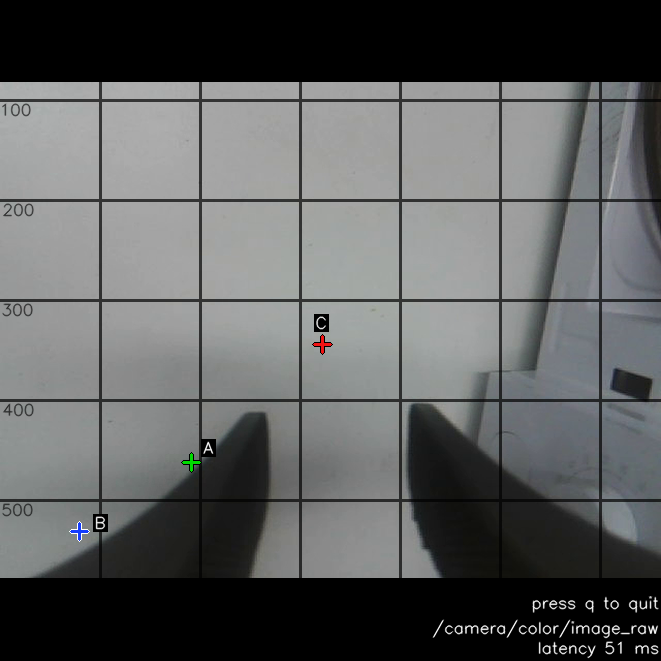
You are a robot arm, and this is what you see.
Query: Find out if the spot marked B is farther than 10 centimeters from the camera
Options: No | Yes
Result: Yes
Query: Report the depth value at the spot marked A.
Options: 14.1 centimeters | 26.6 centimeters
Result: 26.6 centimeters
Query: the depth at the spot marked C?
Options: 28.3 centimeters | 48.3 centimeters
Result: 28.3 centimeters
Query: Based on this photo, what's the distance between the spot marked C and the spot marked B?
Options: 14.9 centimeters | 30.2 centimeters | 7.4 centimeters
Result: 14.9 centimeters
